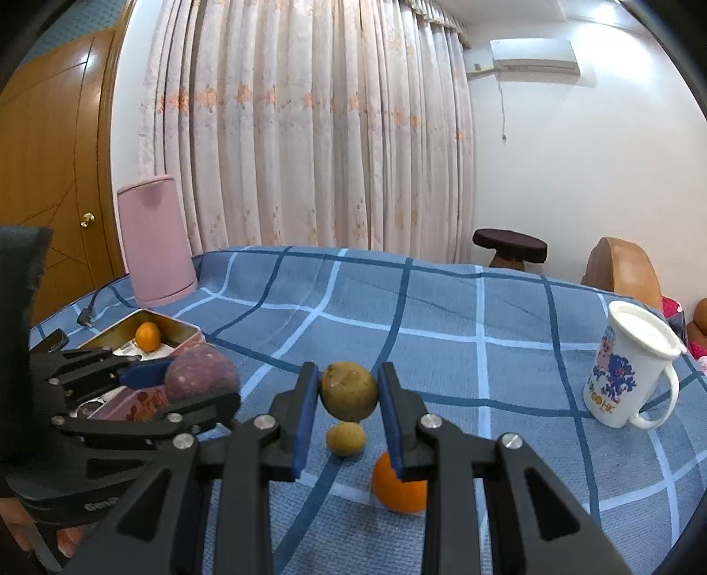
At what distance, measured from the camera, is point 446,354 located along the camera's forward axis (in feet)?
0.878

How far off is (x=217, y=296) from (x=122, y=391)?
0.301 m

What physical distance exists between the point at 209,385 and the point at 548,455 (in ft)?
0.796

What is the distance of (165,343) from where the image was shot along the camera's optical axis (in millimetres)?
289

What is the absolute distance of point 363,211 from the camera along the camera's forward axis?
4.603 ft

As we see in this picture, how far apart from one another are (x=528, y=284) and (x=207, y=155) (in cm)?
113.1

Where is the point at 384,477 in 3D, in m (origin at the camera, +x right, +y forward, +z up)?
(0.022, 0.128, -0.098)

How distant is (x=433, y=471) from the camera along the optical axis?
60mm

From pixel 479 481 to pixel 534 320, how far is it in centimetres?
23.9

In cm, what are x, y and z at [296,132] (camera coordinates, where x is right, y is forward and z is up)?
(-23.3, 109.1, 80.7)

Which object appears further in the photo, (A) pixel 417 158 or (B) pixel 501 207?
(B) pixel 501 207

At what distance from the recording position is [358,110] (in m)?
1.162

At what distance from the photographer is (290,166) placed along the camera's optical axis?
115.3cm

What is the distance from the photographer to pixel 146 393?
166 millimetres

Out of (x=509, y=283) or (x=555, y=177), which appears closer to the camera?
(x=509, y=283)

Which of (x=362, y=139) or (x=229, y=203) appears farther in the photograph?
(x=362, y=139)

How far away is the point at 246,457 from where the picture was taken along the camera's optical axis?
2.41 inches

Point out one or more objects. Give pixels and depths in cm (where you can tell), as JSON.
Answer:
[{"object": "brown-green fruit", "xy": [348, 391], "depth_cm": 10.5}, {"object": "orange", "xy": [400, 489], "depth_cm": 12.0}, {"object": "dark phone", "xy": [55, 340]}, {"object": "small yellow-green fruit", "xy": [346, 437], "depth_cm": 16.6}, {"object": "white printed mug", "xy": [627, 364]}]
